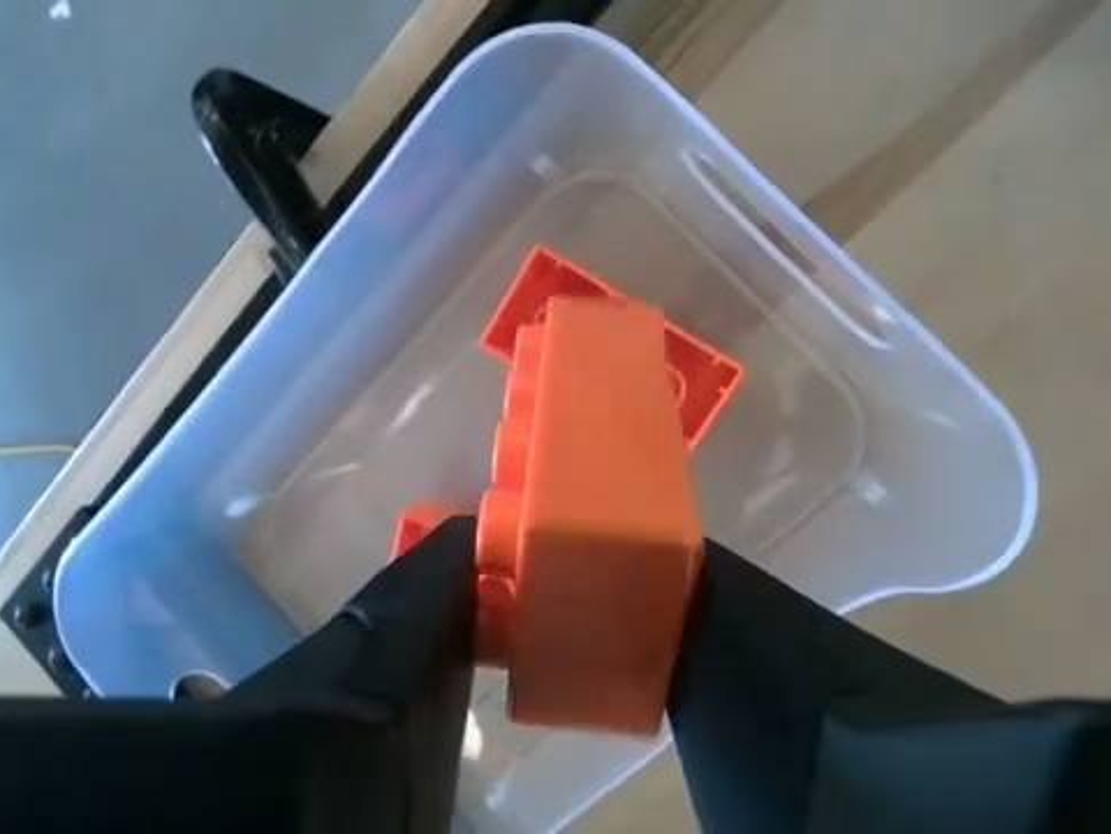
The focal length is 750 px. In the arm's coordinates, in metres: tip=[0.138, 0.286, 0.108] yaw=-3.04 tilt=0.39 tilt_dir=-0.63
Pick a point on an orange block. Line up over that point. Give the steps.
Orange block: at (586, 522)
Going straight down, the gripper lands at: (572, 555)
Offset right in the image: about 0.007 m
Offset up in the image: about 0.011 m
Image right, in the arm's axes = (cos(yaw), sin(yaw)) = (cos(-3.04), sin(-3.04)) = (-0.995, -0.101)
Image up, in the arm's axes = (-sin(yaw), cos(yaw)) = (0.101, -0.995)
Move = offset right * image right + offset up * image up = 0.007 * (-0.995, -0.101) + 0.011 * (0.101, -0.995) = (-0.006, -0.012) m
New position = tip + move = (0.138, 0.286) + (-0.006, -0.012) = (0.132, 0.274) m
Length of the move = sqrt((-0.006)^2 + (-0.012)^2) = 0.013 m
Lined up before the move (within 0.02 m)? 0.013 < 0.02, so yes
